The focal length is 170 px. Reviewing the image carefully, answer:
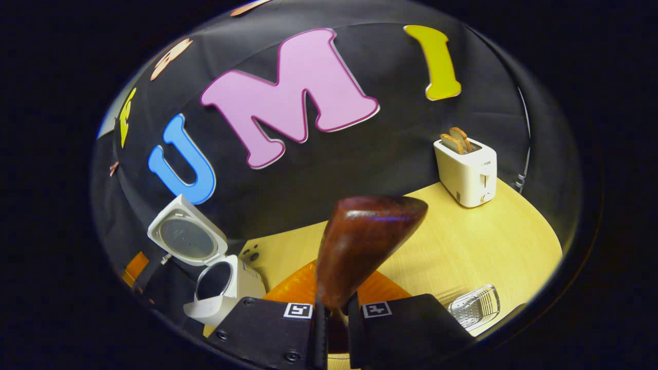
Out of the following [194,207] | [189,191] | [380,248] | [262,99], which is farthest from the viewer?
[189,191]

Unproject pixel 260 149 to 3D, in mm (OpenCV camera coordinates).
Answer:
(-175, -115, 376)

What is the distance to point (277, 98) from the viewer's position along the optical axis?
0.967 ft

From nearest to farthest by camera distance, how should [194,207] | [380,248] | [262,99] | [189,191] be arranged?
[380,248]
[262,99]
[194,207]
[189,191]

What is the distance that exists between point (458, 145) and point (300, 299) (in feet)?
1.56

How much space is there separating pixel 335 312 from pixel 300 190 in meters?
0.44

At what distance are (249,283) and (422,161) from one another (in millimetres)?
637

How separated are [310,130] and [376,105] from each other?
0.550 feet

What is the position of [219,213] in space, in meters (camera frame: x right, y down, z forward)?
(-0.431, 0.105, 0.529)

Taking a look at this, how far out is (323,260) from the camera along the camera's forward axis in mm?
68

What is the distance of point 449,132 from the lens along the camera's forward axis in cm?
38.8

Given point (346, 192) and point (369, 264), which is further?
point (346, 192)

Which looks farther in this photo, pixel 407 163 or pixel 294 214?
pixel 294 214

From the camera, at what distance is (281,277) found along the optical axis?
458 mm

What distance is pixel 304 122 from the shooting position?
1.120 ft

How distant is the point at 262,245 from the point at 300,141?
0.59m

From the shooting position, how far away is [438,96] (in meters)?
0.30

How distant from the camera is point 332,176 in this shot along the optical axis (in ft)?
1.53

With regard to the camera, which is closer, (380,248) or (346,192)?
(380,248)

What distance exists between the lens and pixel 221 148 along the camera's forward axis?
0.36 metres

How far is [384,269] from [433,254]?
0.12 meters

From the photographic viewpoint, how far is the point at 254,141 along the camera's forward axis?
0.36m

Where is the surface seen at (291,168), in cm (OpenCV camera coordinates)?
(-10.4, -6.5, 43.2)
